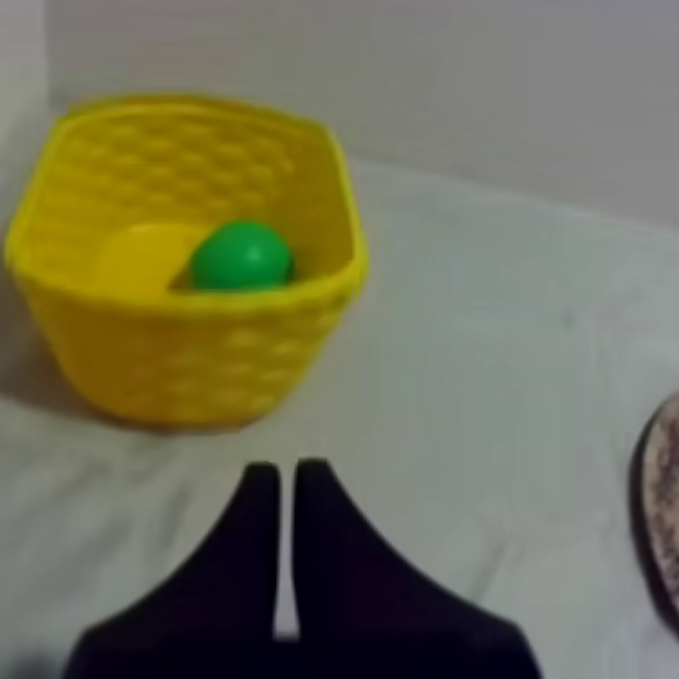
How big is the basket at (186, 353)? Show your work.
Real size ≈ 18.1 cm
Edge pixels: (6, 260), (367, 260)
Apparent size = 367 − 6 = 361 px
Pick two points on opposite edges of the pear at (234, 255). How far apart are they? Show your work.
Real size ≈ 6.3 cm
Edge pixels: (194, 255), (291, 255)
Apparent size = 291 − 194 = 97 px
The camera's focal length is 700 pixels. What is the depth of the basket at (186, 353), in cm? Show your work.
Depth = focal length × real size ÷ apparent size = 700 × 18.1 ÷ 361 = 35.1 cm
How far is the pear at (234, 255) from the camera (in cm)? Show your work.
Depth = focal length × real size ÷ apparent size = 700 × 6.3 ÷ 97 = 45.5 cm
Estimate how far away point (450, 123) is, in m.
0.63
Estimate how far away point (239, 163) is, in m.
0.51
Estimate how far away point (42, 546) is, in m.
0.34
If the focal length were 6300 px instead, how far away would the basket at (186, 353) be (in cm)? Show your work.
Depth = focal length × real size ÷ apparent size = 6300 × 18.1 ÷ 361 = 315.9 cm
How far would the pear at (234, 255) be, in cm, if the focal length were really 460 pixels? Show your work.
Depth = focal length × real size ÷ apparent size = 460 × 6.3 ÷ 97 = 29.9 cm
